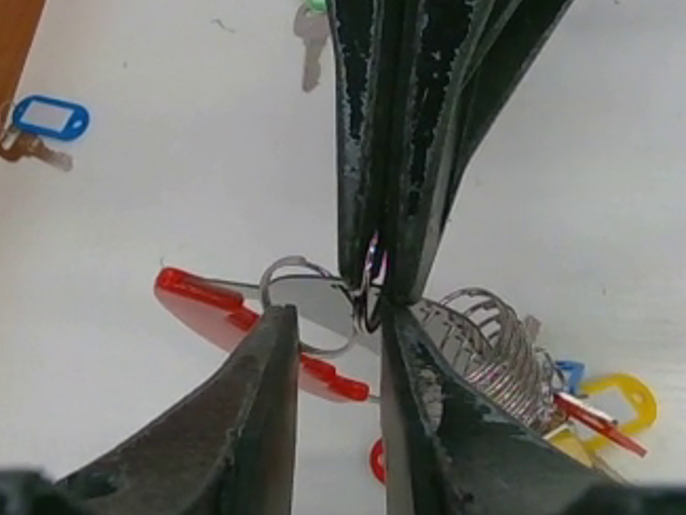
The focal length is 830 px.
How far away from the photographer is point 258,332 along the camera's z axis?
0.426 ft

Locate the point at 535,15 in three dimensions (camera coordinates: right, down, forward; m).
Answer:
(0.037, -0.046, 0.154)

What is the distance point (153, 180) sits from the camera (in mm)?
411

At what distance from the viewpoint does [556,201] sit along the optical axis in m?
0.346

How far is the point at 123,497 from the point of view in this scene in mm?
71

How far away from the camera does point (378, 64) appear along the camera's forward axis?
0.121 metres

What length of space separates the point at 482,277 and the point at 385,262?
0.212 m

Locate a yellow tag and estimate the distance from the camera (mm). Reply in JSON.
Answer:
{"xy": [615, 399], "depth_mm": 312}

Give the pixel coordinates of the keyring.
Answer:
[305, 304]

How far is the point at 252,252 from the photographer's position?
0.380m

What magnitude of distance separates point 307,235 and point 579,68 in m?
0.144

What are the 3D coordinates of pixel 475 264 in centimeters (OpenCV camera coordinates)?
(5.6, 0.3, 34.7)

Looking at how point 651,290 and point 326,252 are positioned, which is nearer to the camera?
point 651,290

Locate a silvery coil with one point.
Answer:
[488, 347]

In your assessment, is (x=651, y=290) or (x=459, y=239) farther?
(x=459, y=239)

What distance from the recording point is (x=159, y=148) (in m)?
0.416

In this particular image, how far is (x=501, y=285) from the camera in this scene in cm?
34.0

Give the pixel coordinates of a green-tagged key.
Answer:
(311,26)

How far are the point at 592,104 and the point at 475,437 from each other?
29.7cm
